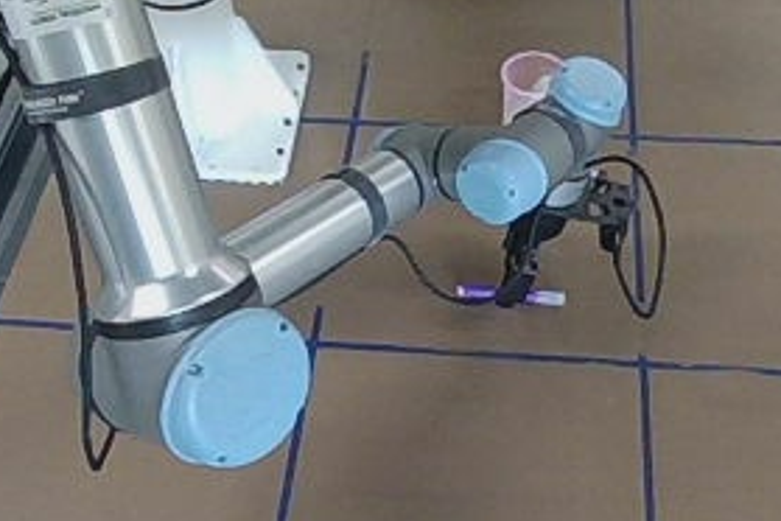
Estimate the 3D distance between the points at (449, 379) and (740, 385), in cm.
34.5
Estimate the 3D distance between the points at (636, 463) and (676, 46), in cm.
75.4
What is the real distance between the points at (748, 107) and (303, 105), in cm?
64.6
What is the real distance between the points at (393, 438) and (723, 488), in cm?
37.3
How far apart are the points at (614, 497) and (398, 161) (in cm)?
43.0
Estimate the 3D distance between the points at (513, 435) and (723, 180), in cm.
51.1
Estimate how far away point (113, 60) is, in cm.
64.0
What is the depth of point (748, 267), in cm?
132.8
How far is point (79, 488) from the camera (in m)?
1.14
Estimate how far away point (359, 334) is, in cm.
126.2
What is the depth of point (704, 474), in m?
1.15
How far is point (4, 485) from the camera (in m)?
1.14
